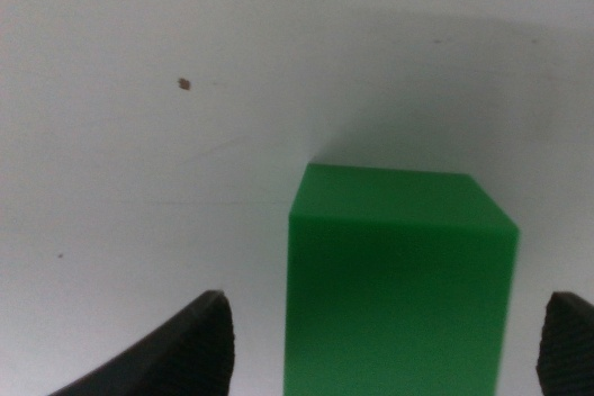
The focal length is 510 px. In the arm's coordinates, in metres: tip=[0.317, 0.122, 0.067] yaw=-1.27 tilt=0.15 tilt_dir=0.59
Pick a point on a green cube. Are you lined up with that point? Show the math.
Green cube: pixel (399, 278)
Where the gripper would land: (388, 323)
Error right in the image ≈ 0.003 m
Error up in the image ≈ 0.012 m
Image right, in the arm's axes = (cos(yaw), sin(yaw)) = (cos(-1.27), sin(-1.27)) = (0.296, -0.955)
Image up, in the arm's axes = (-sin(yaw), cos(yaw)) = (0.955, 0.296)
Move = error right × image right + error up × image up = 0.003 × (0.296, -0.955) + 0.012 × (0.955, 0.296) = (0.012, 0.001) m
Target = tip + move = (0.317, 0.122) + (0.012, 0.001) = (0.329, 0.123) m
Distance to move = √(0.012² + 0.001²) = 0.012 m
Lined up (within 0.02 m)? 0.012 < 0.02, so yes
